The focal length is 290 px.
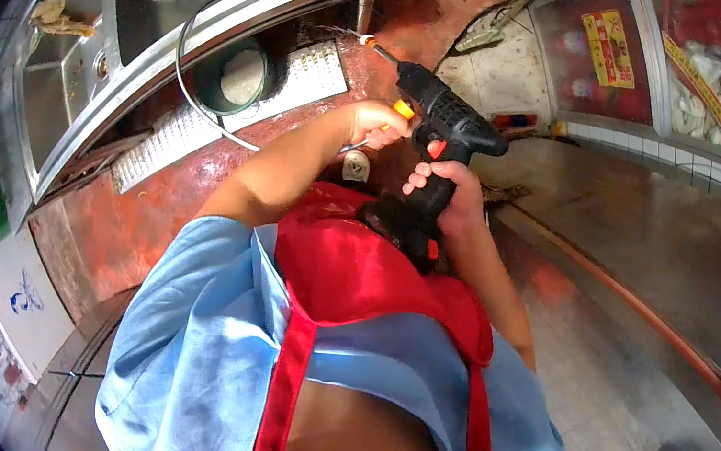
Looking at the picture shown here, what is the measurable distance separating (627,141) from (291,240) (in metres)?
1.41

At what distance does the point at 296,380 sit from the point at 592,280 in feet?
1.19

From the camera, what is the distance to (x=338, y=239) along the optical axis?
0.801ft

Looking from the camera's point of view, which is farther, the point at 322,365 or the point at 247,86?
the point at 247,86

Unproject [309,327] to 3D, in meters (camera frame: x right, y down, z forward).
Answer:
(-0.032, 0.062, 0.173)

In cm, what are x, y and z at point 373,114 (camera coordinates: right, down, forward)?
(1.5, -15.8, 40.2)

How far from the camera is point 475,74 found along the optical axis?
1212 millimetres

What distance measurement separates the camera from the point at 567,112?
43.90 inches

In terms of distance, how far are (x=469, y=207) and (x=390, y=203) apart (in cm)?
10.1

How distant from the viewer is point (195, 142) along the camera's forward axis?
1.17 m

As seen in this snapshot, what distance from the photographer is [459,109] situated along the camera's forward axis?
0.34 meters

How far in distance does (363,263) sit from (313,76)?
1082 mm

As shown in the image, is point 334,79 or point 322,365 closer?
point 322,365

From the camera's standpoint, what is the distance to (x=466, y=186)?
0.34m

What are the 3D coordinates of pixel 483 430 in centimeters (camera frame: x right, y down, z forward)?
(8.3, 14.8, 15.9)

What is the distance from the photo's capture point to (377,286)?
20.2 centimetres

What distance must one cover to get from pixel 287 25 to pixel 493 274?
1.16 meters

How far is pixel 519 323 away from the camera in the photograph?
0.34m

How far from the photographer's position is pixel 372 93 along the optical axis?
1.12m

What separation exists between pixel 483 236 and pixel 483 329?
5.32 inches
